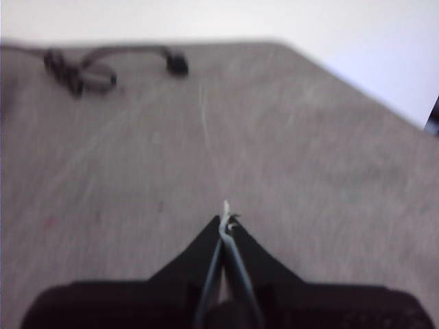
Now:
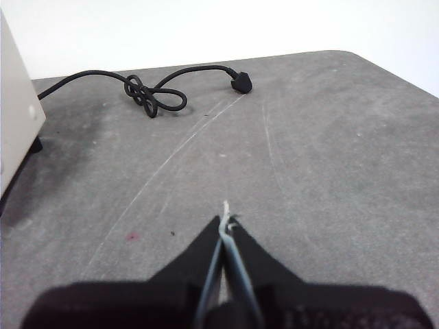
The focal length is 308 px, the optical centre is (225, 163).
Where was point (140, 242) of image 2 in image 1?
[58, 228]
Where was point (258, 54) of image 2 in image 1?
[195, 39]
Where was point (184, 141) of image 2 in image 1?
[113, 122]
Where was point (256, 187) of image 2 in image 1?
[190, 169]
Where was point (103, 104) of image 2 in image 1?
[19, 78]
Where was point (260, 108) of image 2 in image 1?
[196, 92]
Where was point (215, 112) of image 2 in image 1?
[149, 94]
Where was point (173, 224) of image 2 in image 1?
[99, 208]
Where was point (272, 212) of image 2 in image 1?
[207, 194]
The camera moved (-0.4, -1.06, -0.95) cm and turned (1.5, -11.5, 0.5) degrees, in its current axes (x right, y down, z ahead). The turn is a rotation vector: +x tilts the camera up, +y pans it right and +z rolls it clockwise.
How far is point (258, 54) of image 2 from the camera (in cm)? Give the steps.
Same point in image 1: (195, 39)
Lens distortion: small
Corrected for the turn = (195, 39) rotated by (-1.5, 11.5, -0.5) degrees = (256, 48)
Parallax in y = 48 − 54 = -6 px, too small to triangulate
Depth ≈ 72.0 cm
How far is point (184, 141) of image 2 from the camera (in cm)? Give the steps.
Same point in image 1: (113, 122)
Lens distortion: small
Corrected for the turn = (113, 122) rotated by (-1.5, 11.5, -0.5) degrees = (179, 133)
Parallax in y = 133 − 141 = -8 px, too small to triangulate
Depth ≈ 41.8 cm
